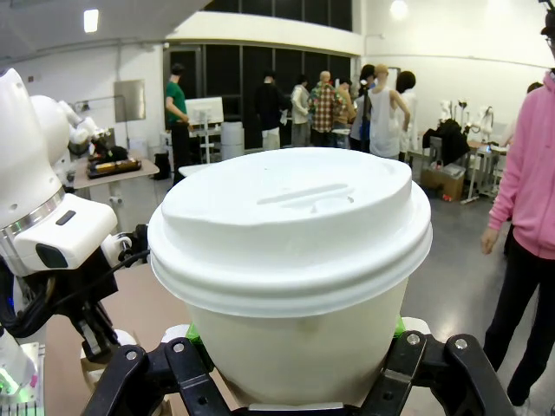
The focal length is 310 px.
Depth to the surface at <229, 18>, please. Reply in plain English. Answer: Its depth is about 5.58 m.
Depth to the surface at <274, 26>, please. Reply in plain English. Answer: Its depth is about 6.06 m.
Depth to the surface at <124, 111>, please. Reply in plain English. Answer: Its depth is about 5.44 m.
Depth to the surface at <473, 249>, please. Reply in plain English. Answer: Its depth is about 2.75 m.
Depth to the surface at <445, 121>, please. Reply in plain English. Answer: Its depth is about 3.98 m.
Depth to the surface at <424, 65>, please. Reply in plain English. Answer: Its depth is about 5.75 m.
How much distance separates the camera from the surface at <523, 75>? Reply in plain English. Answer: It's 4.02 m away.
